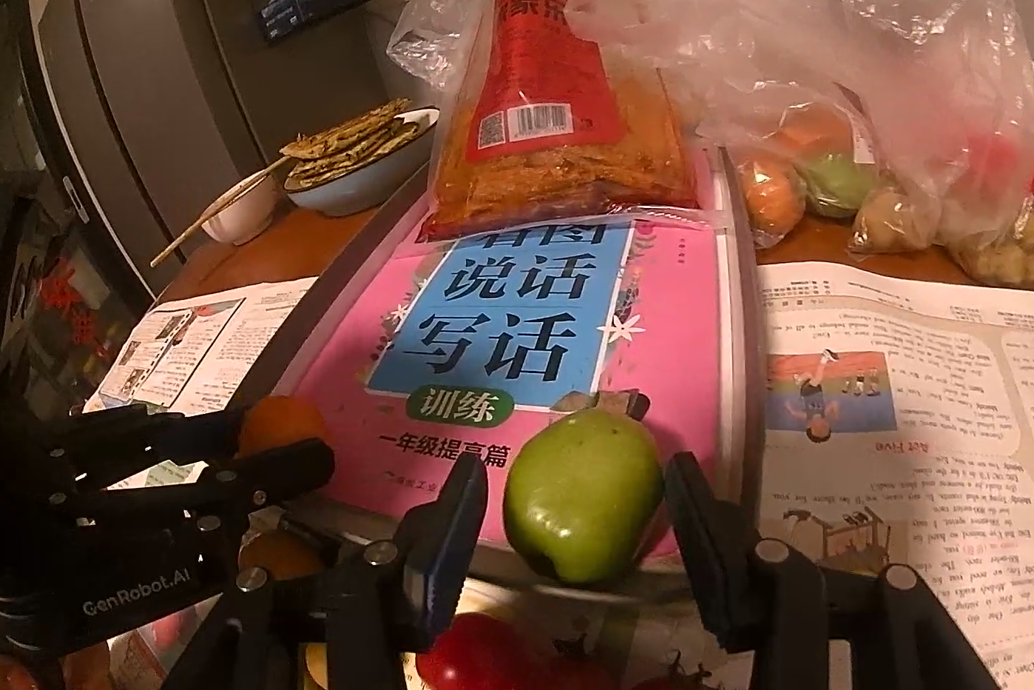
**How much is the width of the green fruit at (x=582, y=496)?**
Probably around 4.0 centimetres.

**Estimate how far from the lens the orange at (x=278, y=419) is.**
14.8 centimetres or so.

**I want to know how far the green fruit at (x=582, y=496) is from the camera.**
10.9 centimetres from the camera.

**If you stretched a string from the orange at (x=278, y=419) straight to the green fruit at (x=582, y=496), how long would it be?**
That's roughly 12.5 centimetres.

